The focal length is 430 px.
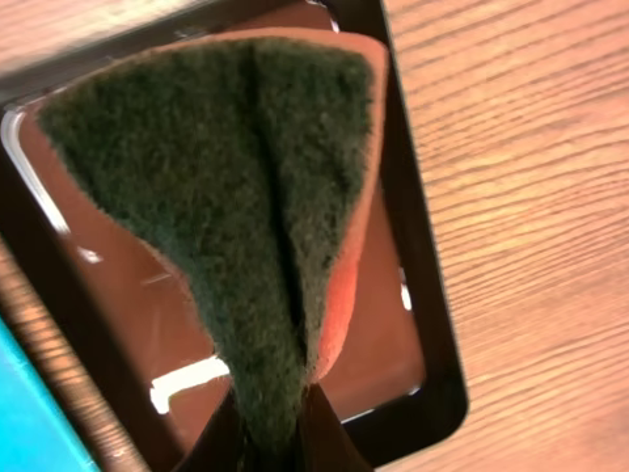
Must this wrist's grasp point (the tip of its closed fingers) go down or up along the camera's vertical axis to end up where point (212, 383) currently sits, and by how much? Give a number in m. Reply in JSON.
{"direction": "down", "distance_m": 0.056}

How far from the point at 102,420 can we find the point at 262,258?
9.65 inches

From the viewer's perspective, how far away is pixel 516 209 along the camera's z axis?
27.9 centimetres

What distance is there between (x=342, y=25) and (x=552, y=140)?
149 mm

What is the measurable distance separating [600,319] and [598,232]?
70mm

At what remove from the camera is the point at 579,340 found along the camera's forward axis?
33.0 centimetres

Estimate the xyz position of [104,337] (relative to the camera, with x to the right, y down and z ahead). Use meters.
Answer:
(-0.117, 0.056, 0.225)

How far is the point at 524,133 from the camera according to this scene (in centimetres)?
26.3

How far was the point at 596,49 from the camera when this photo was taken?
25.7 cm

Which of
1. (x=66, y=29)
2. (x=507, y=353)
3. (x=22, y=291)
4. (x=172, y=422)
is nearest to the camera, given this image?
(x=66, y=29)

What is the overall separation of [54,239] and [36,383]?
83 mm

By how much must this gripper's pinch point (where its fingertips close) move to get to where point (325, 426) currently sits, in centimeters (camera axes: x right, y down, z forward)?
(1.1, -0.4, -2.7)

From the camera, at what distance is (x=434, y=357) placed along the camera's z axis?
28.8 cm

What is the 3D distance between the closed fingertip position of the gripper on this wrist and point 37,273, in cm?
15.9

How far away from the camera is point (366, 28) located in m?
0.202

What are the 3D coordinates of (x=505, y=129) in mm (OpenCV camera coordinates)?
(110, -62, 258)

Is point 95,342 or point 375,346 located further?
point 375,346

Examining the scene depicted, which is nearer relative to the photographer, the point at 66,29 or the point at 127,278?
the point at 66,29

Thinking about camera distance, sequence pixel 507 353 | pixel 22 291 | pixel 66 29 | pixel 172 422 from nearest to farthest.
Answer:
1. pixel 66 29
2. pixel 22 291
3. pixel 172 422
4. pixel 507 353

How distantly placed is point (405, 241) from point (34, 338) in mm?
220

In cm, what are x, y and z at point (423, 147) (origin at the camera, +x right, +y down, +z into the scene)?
(6.1, -5.0, 24.8)

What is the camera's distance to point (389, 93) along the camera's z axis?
0.204 metres

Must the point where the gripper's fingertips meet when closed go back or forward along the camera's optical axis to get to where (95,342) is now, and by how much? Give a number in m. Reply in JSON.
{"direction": "forward", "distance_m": 0.126}

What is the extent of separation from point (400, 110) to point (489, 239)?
122mm

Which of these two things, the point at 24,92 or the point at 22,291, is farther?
the point at 22,291

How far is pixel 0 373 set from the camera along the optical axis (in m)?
0.223

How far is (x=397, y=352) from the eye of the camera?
11.30 inches
